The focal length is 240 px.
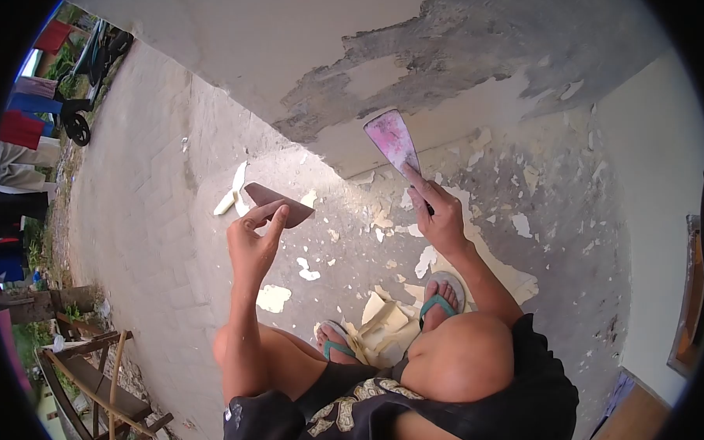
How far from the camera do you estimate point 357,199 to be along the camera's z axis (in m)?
0.61

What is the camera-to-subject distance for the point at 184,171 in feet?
2.92

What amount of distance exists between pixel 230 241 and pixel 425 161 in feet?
1.54

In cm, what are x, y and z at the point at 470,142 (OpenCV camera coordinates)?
(29.0, -19.2, 51.5)

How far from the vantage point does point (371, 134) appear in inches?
11.33

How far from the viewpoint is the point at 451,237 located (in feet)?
1.03

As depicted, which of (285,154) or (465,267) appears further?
(285,154)

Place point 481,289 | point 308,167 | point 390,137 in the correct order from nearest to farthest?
point 390,137 < point 481,289 < point 308,167

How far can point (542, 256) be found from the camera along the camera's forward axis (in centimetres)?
47.2

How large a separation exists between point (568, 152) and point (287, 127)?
2.333 feet

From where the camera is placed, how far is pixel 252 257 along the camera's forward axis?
0.28m

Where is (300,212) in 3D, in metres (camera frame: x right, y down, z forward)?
(-0.084, -0.012, 0.386)

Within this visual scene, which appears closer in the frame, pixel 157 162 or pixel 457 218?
pixel 457 218

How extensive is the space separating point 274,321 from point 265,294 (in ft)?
0.30

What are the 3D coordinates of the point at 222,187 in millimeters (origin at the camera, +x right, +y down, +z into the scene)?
(-473, -121, 779)

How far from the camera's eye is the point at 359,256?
2.003 feet

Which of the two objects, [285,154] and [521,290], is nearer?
[521,290]

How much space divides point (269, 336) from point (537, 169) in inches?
28.06

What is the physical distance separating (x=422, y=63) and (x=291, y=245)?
57.0 centimetres

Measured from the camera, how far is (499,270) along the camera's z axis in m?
0.50

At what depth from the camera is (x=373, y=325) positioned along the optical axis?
57.9 cm

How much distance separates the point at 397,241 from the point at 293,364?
37.8 cm

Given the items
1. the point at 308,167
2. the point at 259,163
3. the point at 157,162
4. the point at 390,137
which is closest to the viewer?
the point at 390,137
